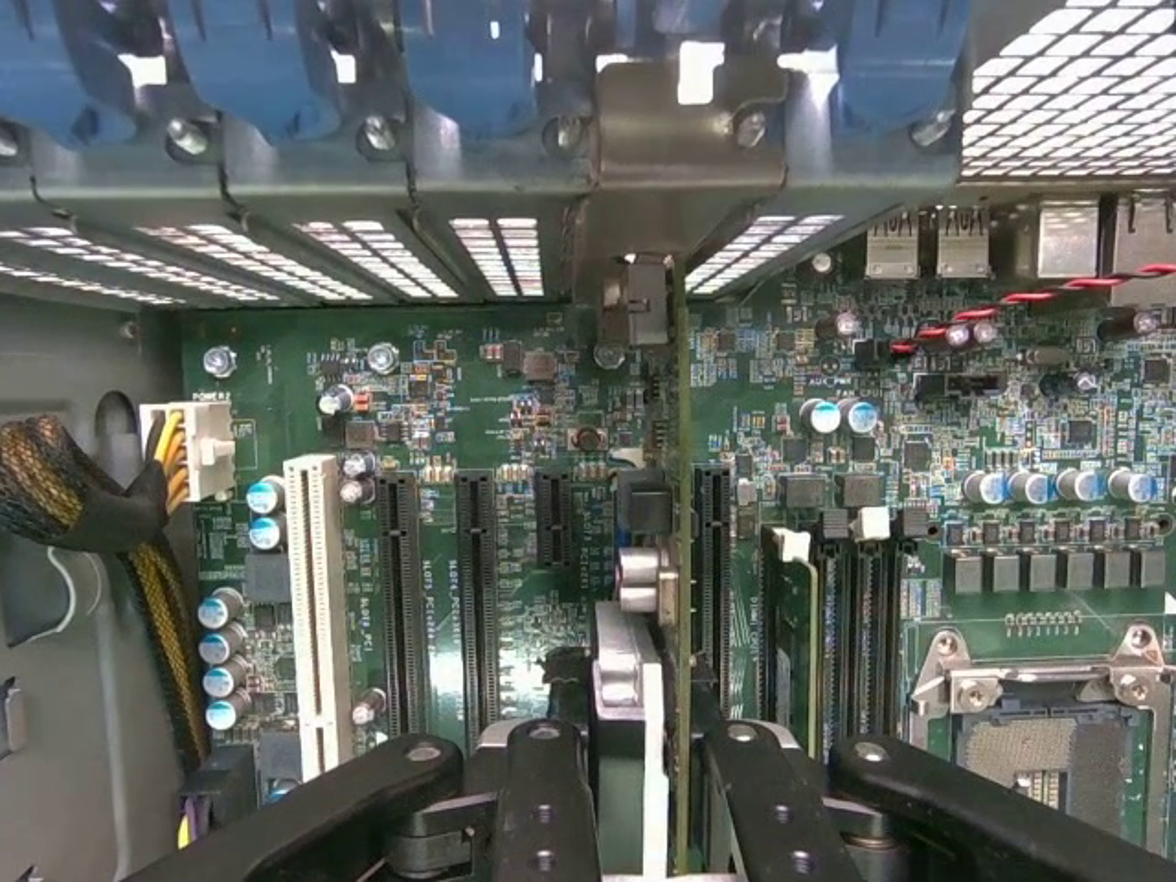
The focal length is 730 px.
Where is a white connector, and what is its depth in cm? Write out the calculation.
Location: (206, 423)
Opposite edges: (185, 403), (192, 500)
Span in the image = √((192 − 185)² + (500 − 403)²) = 97 px
Physical span ≈ 2.3 cm
Distance from the camera = focal length × physical span / span in the image = 730 × 2.3 / 97 = 17.3 cm
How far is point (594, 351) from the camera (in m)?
0.190
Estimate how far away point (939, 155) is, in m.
0.082
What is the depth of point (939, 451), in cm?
19.6
